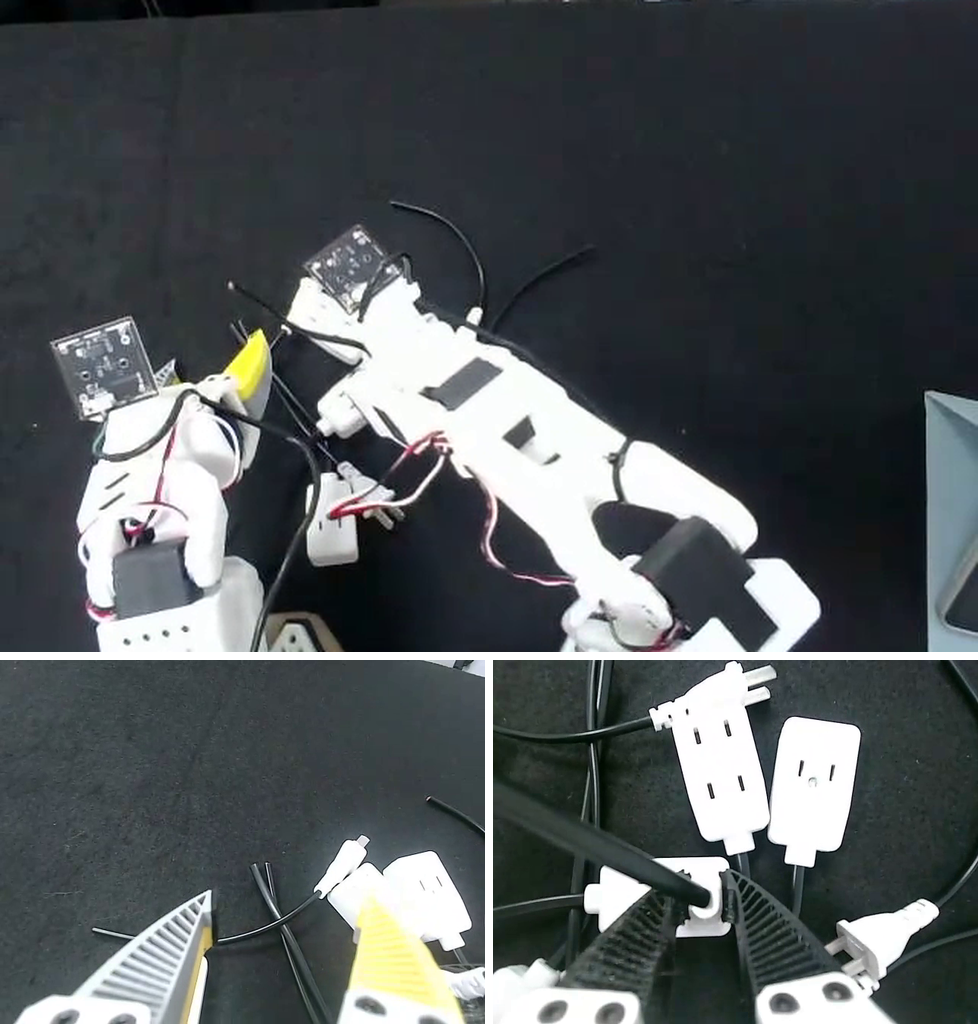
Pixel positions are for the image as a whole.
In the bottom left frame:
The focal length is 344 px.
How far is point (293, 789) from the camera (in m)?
0.249
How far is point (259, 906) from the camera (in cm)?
20.1
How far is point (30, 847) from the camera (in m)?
0.201
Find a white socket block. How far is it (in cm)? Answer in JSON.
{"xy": [424, 891], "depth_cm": 20.0}
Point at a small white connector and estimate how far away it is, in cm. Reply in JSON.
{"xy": [344, 865], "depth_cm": 20.1}
